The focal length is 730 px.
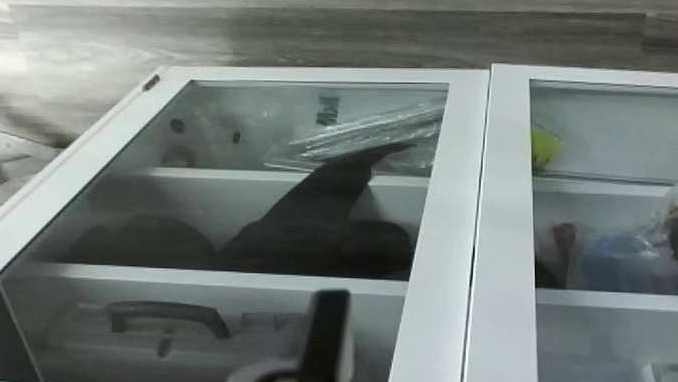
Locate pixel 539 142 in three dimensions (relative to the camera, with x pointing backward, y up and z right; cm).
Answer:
(-129.5, 8.7, 36.0)

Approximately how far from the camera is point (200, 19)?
150.3 cm

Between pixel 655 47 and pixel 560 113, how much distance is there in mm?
252

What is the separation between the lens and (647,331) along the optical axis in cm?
80.5

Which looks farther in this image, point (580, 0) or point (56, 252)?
point (580, 0)

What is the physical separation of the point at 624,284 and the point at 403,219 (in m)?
0.33

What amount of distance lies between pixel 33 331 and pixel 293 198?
384mm

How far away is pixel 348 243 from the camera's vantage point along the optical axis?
39.68 inches

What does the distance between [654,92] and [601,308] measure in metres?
0.57

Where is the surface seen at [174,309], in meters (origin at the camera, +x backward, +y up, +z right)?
(-0.870, -0.139, -0.190)

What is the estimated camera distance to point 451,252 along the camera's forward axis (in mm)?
809

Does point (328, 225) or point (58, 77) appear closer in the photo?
point (328, 225)

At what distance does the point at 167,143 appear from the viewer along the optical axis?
1272 millimetres

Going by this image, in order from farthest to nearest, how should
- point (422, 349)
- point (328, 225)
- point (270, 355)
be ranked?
1. point (328, 225)
2. point (270, 355)
3. point (422, 349)

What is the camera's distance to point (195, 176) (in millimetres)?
1158

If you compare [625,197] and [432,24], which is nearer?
[625,197]

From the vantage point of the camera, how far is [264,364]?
82.3cm

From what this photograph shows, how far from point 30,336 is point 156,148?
16.48 inches

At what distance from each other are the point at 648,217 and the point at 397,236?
360 mm

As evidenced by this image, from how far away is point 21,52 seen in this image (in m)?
1.62

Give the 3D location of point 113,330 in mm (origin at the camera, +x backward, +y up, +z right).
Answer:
(-885, -166, -263)

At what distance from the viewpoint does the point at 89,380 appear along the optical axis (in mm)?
847

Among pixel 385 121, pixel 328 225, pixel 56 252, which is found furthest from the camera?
pixel 385 121
